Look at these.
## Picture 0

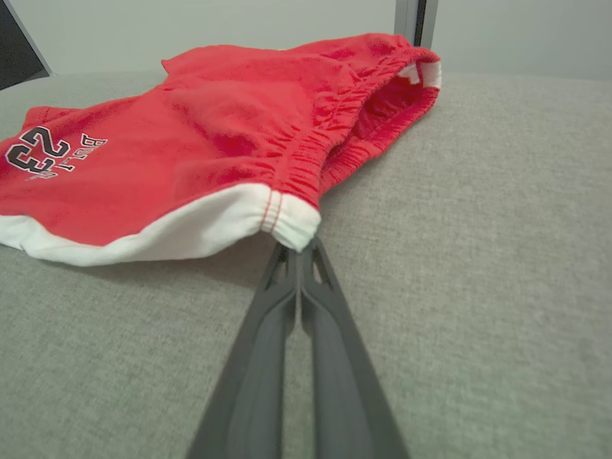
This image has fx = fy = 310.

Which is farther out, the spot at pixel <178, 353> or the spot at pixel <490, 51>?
spot at pixel <490, 51>

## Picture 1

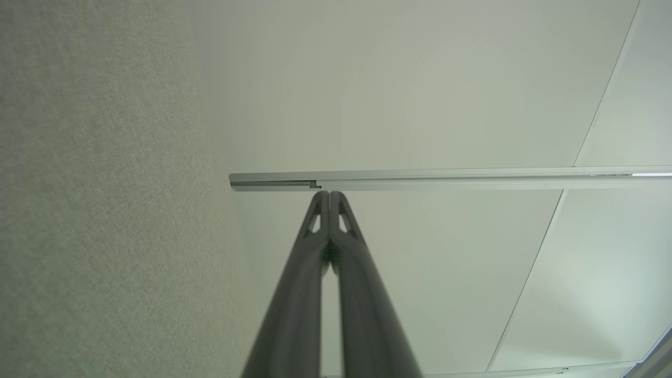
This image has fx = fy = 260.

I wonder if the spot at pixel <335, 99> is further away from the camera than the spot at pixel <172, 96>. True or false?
true

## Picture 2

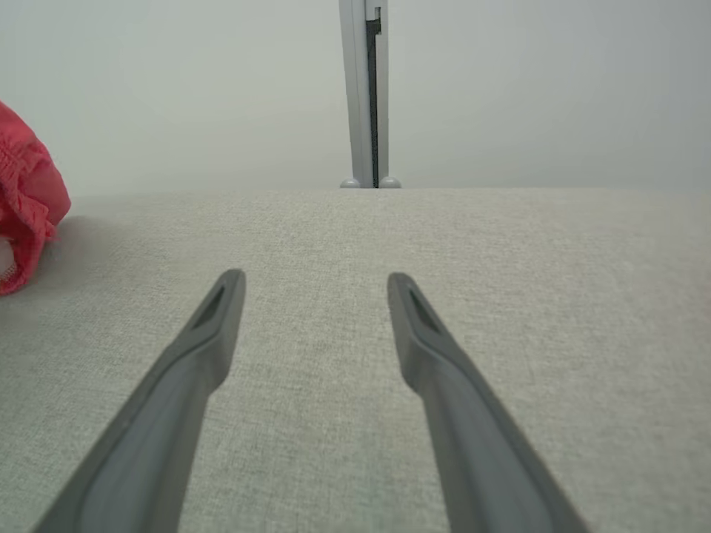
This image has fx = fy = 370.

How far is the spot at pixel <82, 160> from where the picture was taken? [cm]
70.4

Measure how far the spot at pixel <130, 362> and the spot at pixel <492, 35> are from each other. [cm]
58.0

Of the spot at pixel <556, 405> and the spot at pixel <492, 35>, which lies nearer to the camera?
spot at pixel <556, 405>

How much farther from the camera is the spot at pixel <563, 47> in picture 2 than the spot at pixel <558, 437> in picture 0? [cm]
41.2

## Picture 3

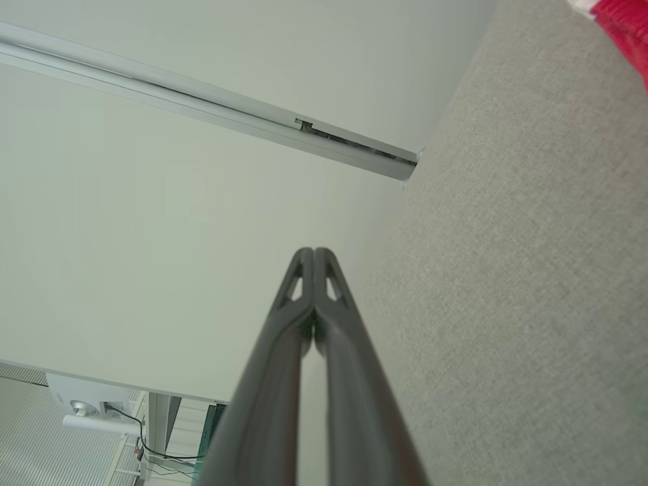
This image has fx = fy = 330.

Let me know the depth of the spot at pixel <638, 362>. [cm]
12.8

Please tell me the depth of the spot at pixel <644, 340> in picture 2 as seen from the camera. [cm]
19.0

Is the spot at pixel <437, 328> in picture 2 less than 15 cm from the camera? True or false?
true

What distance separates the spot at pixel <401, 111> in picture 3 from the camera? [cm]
62.8

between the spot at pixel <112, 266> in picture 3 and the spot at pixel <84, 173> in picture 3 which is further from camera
spot at pixel <112, 266> in picture 3

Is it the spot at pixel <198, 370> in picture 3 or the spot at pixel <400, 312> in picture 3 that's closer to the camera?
spot at pixel <400, 312> in picture 3

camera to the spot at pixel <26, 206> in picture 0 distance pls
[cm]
18.3

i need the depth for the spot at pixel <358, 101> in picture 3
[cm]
62.0

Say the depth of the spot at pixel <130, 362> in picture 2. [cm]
19.0

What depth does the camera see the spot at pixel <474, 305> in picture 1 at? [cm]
83.4

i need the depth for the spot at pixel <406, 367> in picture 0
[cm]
10.7

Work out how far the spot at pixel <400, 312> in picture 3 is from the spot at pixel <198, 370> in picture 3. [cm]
96.6

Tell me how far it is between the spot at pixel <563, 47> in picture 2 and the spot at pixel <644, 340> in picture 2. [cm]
47.6

